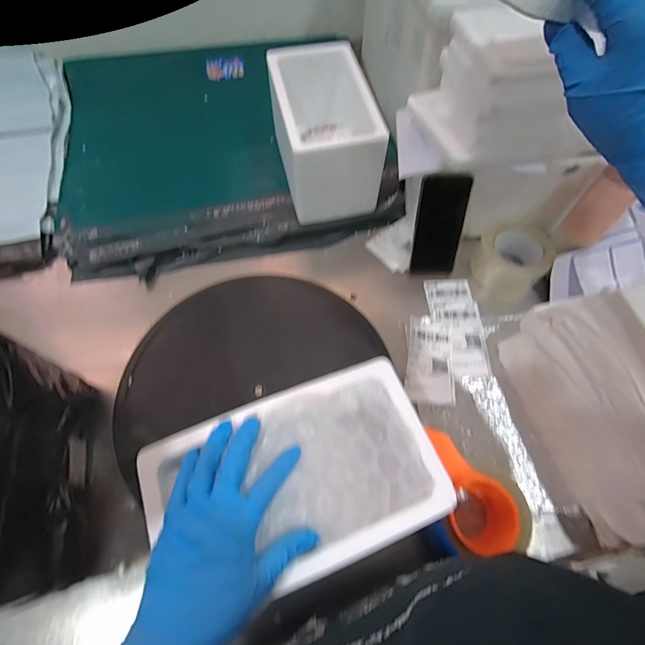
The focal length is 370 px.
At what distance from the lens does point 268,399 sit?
1.188 feet

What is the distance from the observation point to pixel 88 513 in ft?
1.511

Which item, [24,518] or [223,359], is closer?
[24,518]

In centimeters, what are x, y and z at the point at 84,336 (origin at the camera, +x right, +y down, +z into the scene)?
(-37.3, 2.2, 58.2)

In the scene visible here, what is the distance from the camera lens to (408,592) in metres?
0.248

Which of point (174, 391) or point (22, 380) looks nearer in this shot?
point (22, 380)

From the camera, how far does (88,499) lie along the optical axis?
0.469 m

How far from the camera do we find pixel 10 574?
33.8 cm

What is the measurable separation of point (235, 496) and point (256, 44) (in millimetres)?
983

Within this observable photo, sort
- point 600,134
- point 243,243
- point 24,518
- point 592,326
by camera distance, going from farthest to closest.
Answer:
1. point 243,243
2. point 592,326
3. point 24,518
4. point 600,134

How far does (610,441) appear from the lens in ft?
1.439

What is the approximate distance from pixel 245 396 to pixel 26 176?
67.4cm

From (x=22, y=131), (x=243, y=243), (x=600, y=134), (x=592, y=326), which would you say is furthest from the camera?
(x=22, y=131)

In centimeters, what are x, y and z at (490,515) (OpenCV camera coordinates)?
(20.3, 23.3, 44.8)

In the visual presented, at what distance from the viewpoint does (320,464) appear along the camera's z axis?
0.320 metres

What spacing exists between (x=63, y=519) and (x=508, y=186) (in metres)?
0.747

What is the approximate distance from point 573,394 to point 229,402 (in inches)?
17.89

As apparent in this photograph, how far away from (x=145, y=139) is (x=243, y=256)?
1.287 feet

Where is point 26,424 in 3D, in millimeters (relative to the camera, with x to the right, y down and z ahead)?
(-310, 107, 389)

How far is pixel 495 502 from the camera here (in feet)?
1.471

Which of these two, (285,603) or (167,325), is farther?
(167,325)

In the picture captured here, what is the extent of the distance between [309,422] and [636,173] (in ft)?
1.028

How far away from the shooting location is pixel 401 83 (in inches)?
27.95
